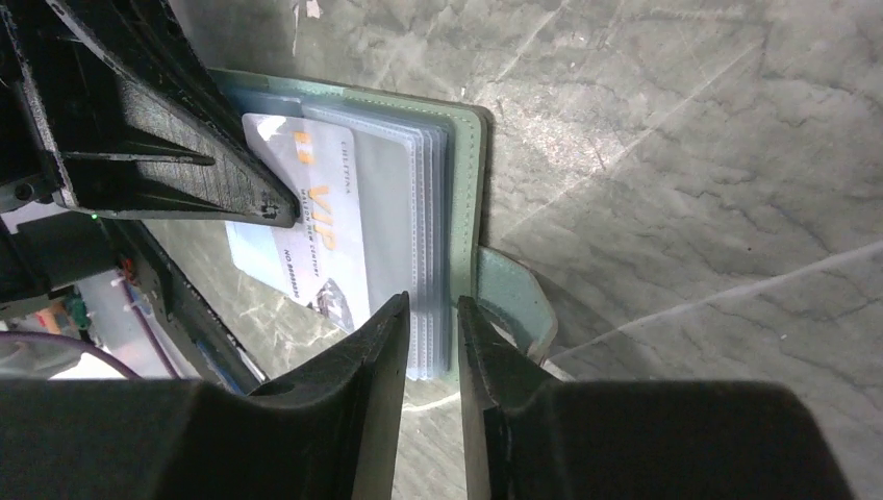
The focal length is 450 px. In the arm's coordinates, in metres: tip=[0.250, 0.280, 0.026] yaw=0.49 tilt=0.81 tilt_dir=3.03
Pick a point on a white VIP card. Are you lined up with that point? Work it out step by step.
White VIP card: at (304, 148)
Spot straight below the gripper: (436, 301)
Gap right in the image ≈ -0.057 m
Gap up in the image ≈ 0.043 m
Image right, in the arm's axes = (cos(yaw), sin(yaw)) = (cos(0.49), sin(0.49)) = (0.882, 0.471)
Image up, in the arm's axes = (-sin(yaw), cos(yaw)) = (-0.471, 0.882)
Move = gap right × image right + gap up × image up = -0.057 × (0.882, 0.471) + 0.043 × (-0.471, 0.882) = (-0.071, 0.011) m
Goal = tip + move = (0.250, 0.280) + (-0.071, 0.011) = (0.179, 0.291) m
Distance to move = √((-0.071)² + 0.011²) = 0.072 m
Lined up (within 0.02 m)? 0.072 ≥ 0.02, so no
